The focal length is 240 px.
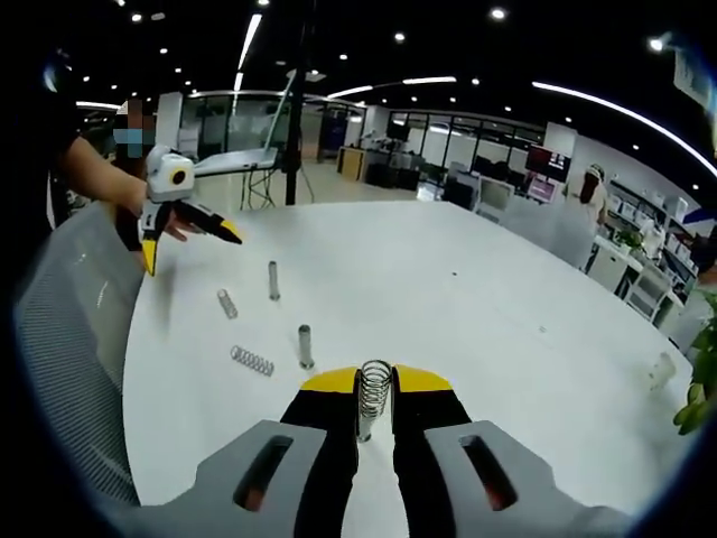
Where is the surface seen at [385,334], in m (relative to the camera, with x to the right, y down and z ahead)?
(0.023, 0.091, 0.301)

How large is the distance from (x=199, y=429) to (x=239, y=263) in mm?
307

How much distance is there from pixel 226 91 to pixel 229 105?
41.1 cm

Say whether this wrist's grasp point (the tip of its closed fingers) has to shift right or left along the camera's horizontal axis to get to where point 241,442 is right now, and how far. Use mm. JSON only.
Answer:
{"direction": "left", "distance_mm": 40}

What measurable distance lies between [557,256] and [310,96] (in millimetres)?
6281

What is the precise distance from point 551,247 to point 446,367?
921 millimetres

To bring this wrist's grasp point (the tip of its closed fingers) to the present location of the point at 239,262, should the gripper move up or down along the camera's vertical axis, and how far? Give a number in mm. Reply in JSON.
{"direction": "up", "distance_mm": 66}

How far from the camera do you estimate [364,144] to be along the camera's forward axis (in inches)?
214.74

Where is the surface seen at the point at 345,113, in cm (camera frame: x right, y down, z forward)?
(-59.1, -395.1, 529.7)

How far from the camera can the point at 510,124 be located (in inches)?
158.89

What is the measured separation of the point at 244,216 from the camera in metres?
0.591

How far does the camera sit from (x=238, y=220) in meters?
0.566

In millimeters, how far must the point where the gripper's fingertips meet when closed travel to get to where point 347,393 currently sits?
45

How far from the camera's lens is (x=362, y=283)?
401 mm

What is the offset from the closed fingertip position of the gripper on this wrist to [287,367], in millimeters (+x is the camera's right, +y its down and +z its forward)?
(-92, 49, 105)

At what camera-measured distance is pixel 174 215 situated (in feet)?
0.927

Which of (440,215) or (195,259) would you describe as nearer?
(195,259)

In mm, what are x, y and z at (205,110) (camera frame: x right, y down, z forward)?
(-3771, -3582, 3639)

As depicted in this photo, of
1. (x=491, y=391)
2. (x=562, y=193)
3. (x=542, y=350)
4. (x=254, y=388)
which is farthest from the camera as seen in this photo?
(x=562, y=193)

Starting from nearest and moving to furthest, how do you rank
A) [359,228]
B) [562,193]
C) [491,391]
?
[491,391]
[359,228]
[562,193]

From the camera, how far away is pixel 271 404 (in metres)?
0.187

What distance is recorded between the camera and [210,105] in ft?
11.960

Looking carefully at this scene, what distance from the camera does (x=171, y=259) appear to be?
0.355 meters

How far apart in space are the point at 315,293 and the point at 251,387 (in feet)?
0.597

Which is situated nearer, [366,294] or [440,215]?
[366,294]

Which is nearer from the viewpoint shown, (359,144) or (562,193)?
(562,193)

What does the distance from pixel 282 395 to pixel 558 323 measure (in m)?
0.504
